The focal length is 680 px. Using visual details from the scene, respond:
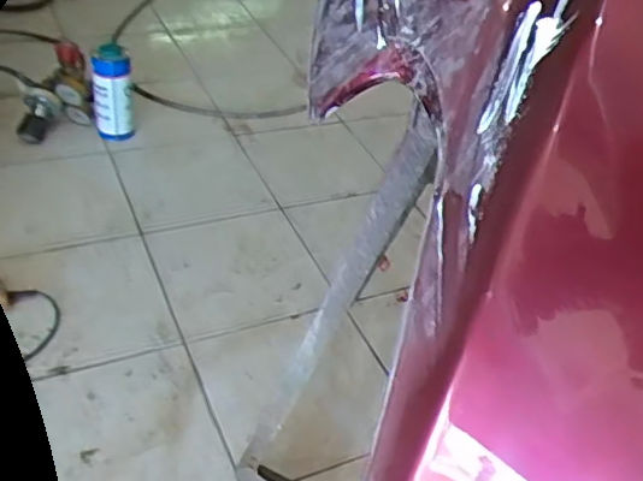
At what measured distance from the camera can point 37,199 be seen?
1.335 meters

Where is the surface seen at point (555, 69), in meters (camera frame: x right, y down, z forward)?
(0.147, -0.108, 0.427)

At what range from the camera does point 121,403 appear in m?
1.039

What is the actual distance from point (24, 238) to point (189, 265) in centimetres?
30.9

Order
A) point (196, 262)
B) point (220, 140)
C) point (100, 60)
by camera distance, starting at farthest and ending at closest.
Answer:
1. point (220, 140)
2. point (100, 60)
3. point (196, 262)

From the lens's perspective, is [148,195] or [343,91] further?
[148,195]

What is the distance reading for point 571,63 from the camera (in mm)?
425

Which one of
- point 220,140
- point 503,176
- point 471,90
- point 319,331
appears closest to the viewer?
point 503,176

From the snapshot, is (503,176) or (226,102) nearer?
(503,176)

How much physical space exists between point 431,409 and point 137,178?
113.8 centimetres

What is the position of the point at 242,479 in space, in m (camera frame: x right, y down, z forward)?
(-0.111, 0.337, 0.959)

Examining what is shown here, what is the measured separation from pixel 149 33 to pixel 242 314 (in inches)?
46.74

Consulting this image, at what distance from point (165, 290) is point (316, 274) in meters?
0.280

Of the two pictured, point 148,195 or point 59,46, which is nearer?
point 148,195

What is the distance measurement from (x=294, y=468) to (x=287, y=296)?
1.143 feet

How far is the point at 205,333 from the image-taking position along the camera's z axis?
116.0cm

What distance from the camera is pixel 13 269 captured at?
47.19 inches

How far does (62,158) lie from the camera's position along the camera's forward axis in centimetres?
146.5

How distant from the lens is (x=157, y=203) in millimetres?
1392

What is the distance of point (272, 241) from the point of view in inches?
52.92

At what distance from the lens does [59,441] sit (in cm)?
97.4

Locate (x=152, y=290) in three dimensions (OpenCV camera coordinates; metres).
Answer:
(-0.301, 0.089, 1.212)

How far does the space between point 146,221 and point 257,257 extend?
23.6 centimetres
